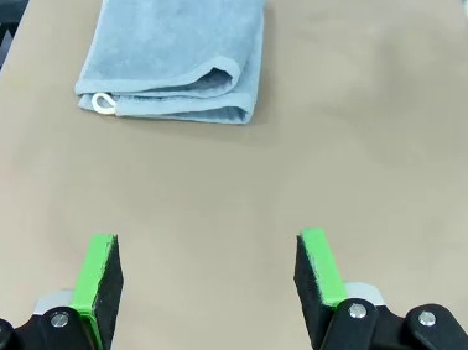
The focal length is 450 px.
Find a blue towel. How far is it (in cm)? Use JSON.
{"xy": [175, 55], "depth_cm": 50.1}
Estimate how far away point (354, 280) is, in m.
0.364
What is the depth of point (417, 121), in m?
0.446
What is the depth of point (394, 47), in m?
0.499
